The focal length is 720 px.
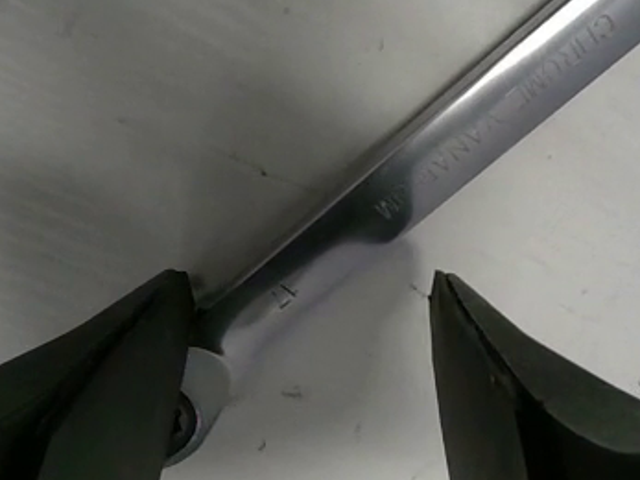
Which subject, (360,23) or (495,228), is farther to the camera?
(495,228)

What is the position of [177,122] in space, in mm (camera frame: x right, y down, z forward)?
(-26, -22, 133)

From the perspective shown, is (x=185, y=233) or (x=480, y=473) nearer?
(x=480, y=473)

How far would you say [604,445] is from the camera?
64 millimetres

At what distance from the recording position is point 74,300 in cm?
14.9

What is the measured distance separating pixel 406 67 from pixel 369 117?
1.2cm

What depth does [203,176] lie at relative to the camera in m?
0.139

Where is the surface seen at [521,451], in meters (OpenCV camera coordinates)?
(0.023, 0.024, 0.081)

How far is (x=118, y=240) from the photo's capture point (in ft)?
0.472

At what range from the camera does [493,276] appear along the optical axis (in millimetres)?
166

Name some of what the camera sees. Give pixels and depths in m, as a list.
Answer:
- silver combination wrench (522, 72): 0.135 m

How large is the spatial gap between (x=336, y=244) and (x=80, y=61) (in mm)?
60

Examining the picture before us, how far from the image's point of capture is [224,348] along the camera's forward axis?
6.27 inches

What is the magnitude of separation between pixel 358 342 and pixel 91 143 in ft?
0.248

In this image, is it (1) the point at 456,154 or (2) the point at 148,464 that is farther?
(1) the point at 456,154

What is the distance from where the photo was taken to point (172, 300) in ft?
0.451

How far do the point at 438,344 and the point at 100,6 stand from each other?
0.092m

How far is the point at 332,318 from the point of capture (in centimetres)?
16.5
